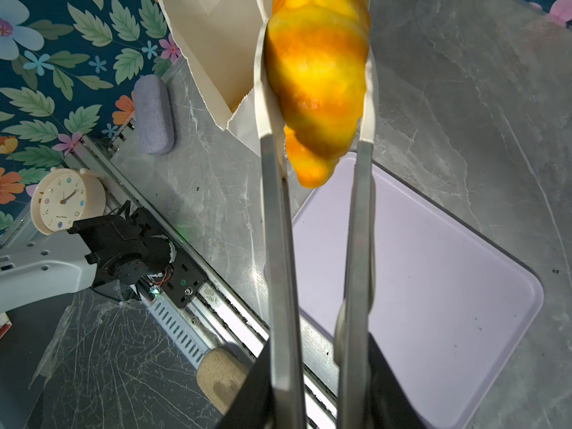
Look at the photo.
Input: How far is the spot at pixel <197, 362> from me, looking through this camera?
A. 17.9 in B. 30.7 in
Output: A.
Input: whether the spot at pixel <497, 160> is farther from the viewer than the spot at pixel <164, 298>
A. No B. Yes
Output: A.
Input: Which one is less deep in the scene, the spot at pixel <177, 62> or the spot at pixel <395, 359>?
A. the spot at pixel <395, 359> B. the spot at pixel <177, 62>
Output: A.
